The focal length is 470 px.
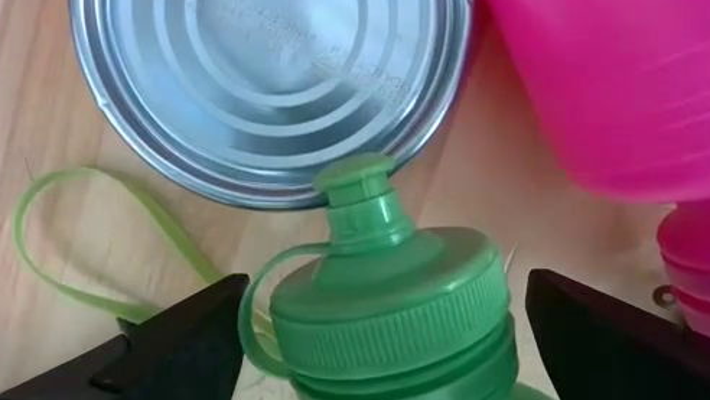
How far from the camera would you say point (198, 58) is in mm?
100

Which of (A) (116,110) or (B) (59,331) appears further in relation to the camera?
(B) (59,331)

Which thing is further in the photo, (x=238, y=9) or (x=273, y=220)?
(x=273, y=220)

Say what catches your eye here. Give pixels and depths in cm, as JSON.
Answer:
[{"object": "magenta bottle", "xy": [648, 78], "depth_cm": 8.6}, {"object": "green bottle", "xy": [394, 315], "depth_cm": 8.5}]

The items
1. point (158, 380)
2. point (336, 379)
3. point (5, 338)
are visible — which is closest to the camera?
point (158, 380)

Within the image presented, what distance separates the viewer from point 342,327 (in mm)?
87

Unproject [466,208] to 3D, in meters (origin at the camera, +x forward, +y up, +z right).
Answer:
(0.136, -0.003, 0.032)

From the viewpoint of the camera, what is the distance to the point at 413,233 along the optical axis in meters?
0.101

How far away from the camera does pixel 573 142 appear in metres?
0.098

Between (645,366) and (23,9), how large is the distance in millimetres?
161

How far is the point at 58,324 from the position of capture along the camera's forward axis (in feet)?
0.436

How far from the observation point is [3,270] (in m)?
0.131

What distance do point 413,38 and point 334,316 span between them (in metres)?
0.060

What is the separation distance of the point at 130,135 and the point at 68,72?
0.044m

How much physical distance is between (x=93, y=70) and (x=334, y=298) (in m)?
0.068

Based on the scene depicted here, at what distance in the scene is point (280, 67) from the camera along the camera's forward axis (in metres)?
0.102

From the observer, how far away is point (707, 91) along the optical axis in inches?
3.29

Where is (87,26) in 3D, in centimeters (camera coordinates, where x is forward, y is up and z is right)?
(9.6, 3.5, -5.4)
